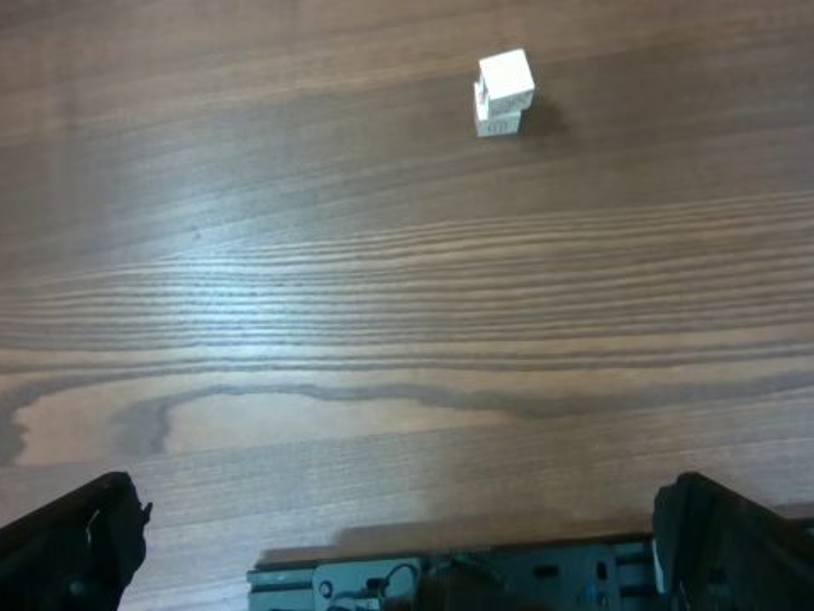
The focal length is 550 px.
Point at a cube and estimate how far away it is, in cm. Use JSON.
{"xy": [504, 68], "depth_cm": 36.2}
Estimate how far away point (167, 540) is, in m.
0.41
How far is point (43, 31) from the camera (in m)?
0.48
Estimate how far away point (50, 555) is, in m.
0.07
